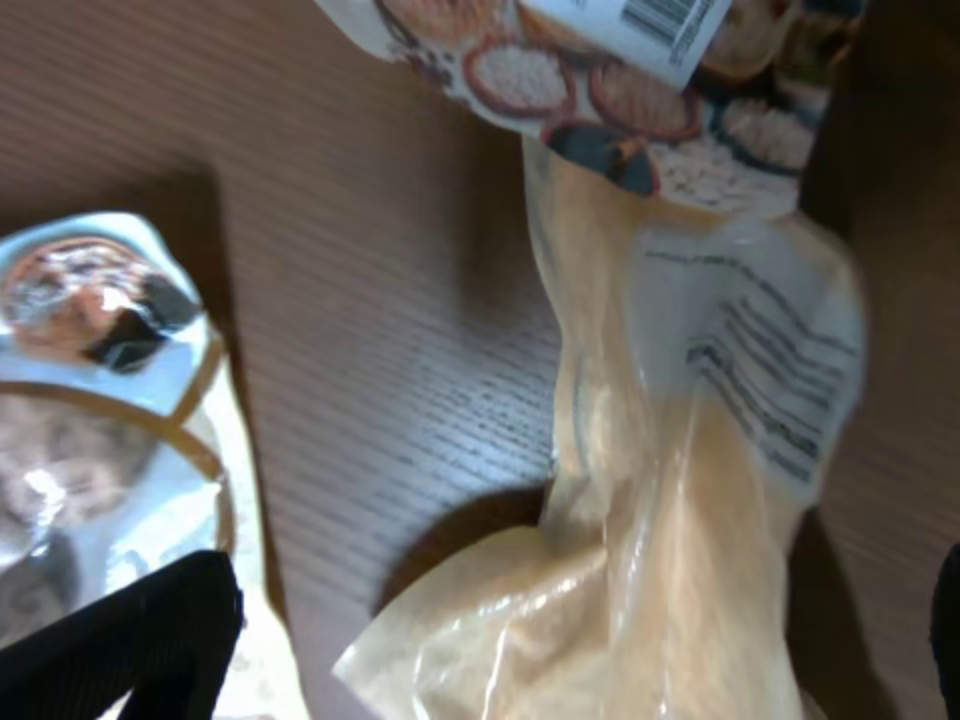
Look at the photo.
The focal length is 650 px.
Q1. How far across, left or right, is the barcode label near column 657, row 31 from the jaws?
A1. 2.2 cm to the right.

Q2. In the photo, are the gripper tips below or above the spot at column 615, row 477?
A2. Below.

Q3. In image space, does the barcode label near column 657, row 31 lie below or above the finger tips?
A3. Above.

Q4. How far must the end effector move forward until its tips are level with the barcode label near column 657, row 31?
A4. 6.6 cm.

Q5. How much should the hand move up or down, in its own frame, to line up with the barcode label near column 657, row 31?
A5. 7.5 cm up.

